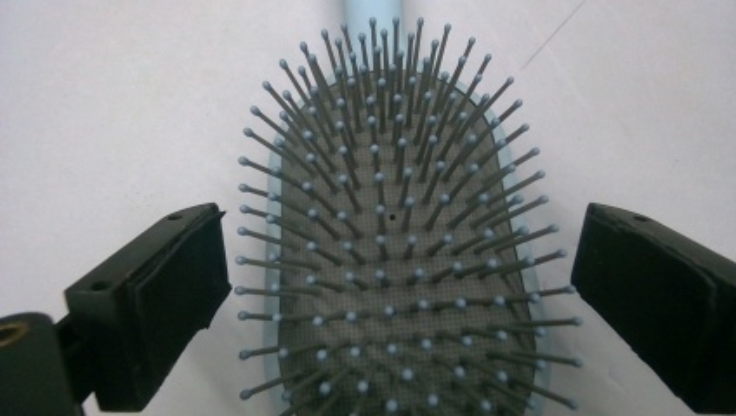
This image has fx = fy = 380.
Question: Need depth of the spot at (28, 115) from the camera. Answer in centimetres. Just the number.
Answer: 14.3

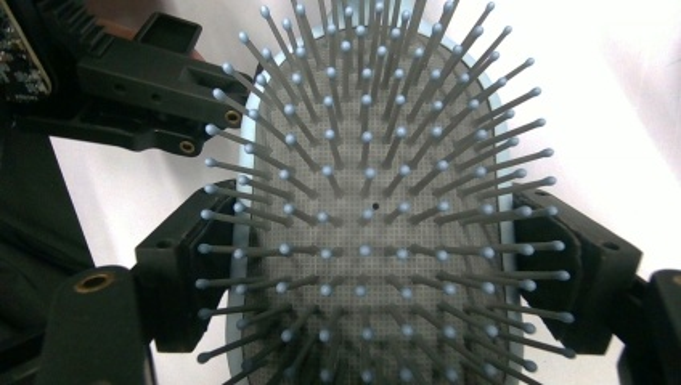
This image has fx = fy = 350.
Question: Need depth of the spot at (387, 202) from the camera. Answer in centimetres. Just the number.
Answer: 8.2

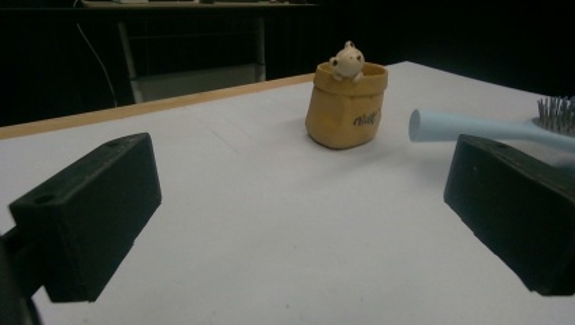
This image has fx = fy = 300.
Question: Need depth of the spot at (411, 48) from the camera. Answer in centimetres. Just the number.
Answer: 94.9

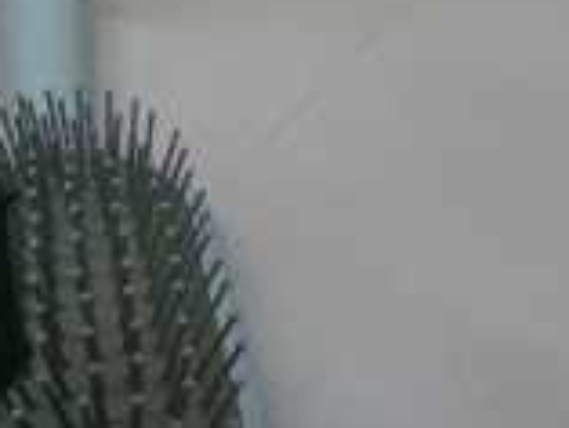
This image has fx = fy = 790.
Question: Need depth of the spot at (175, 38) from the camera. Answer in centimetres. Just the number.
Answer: 26.7

